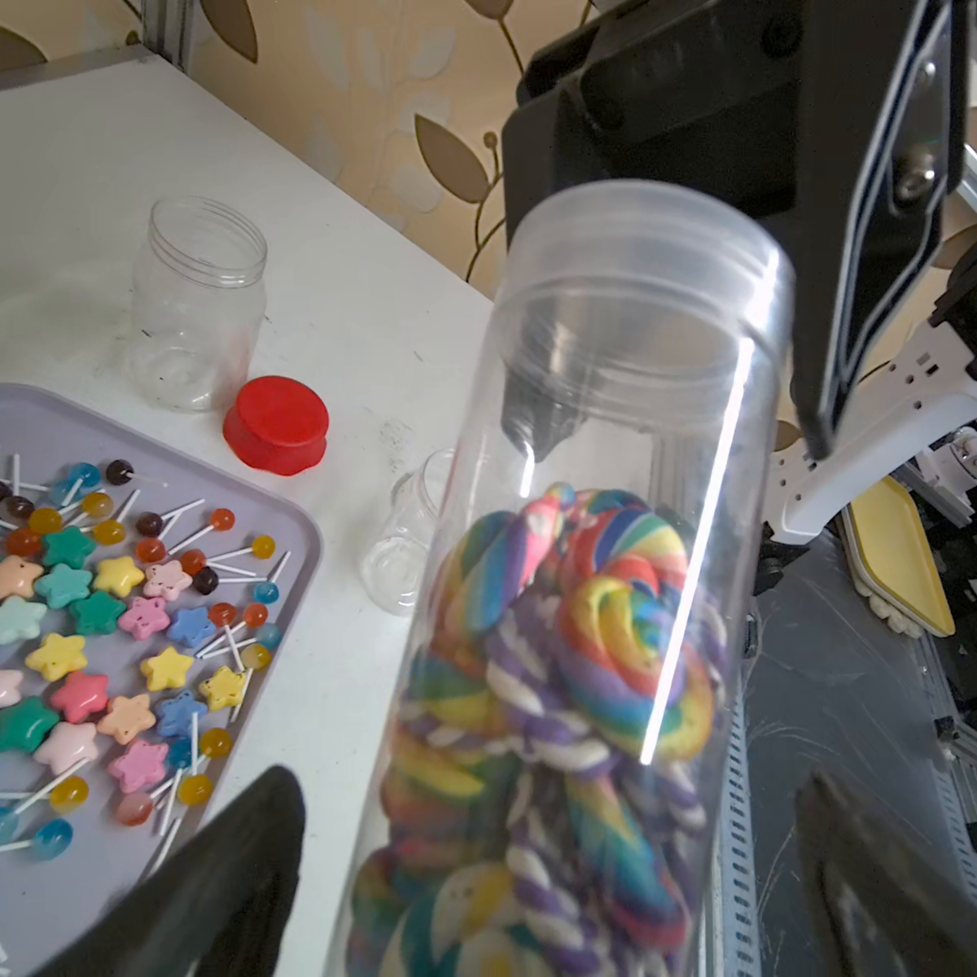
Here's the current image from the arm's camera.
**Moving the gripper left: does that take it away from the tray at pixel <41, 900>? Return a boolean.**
False

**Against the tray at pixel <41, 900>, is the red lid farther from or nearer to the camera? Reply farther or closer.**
Farther.

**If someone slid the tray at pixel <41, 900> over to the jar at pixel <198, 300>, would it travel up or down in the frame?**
Up.

